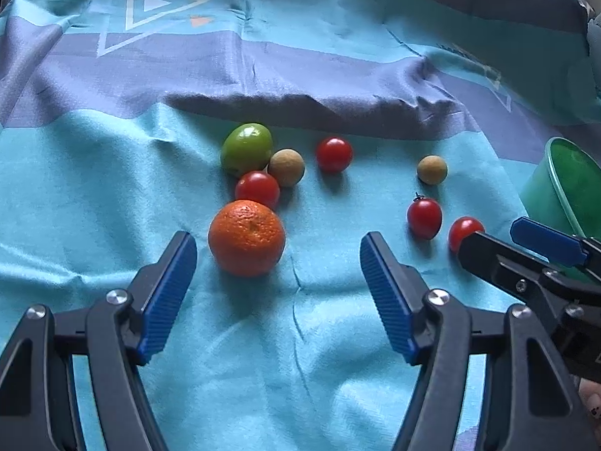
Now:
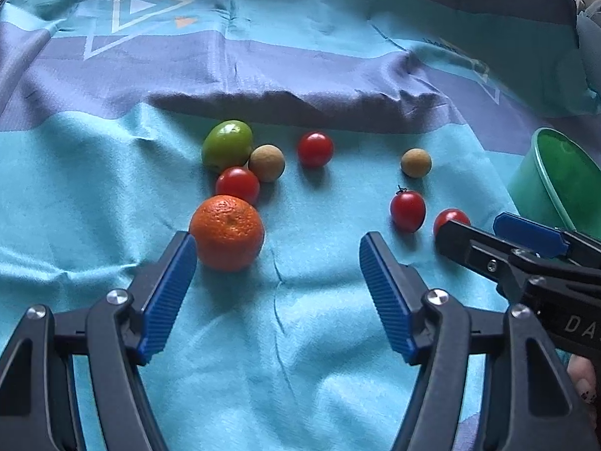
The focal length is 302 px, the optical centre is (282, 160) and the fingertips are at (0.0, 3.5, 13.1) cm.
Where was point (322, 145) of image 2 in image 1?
[341, 151]
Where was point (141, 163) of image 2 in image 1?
[159, 165]
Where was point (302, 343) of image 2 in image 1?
[321, 349]
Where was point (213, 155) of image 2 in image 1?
[233, 158]
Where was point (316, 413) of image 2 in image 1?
[333, 419]
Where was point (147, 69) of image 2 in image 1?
[163, 68]
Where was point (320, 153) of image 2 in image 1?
[339, 158]
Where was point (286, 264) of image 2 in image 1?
[305, 270]
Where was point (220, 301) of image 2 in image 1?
[238, 307]
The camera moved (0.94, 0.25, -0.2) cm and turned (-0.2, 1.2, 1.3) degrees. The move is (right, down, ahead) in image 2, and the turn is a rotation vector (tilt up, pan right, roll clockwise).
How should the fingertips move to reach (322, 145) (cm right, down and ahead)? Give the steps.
Same point in image 1: (341, 151)
Lens distortion: too large to triangulate
Depth by eye ≈ 22.6 cm
Right of the camera = (x - centre x) · depth / focal length = (322 - 282) · 22.6 / 302 = 3.0 cm
Down from the camera = (y - centre y) · depth / focal length = (145 - 160) · 22.6 / 302 = -1.1 cm
From the fingertips = (right, down, depth) - fingertips = (3.0, -1.1, 22.6) - (0.0, 3.5, 13.1) = (3.0, -4.6, 9.5) cm
If I closed now, would that point be between the fingertips? no
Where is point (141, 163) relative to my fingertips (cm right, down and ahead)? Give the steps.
Same point in image 1: (159, 165)
Lens distortion: too large to triangulate
Depth by eye ≈ 17.3 cm
Right of the camera ≈ -8.7 cm
Down from the camera ≈ 0.2 cm
From the fingertips = (right, down, depth) - fingertips = (-8.7, 0.2, 17.3) - (0.0, 3.5, 13.1) = (-8.7, -3.3, 4.2) cm
If I closed now, would that point be between the fingertips? no
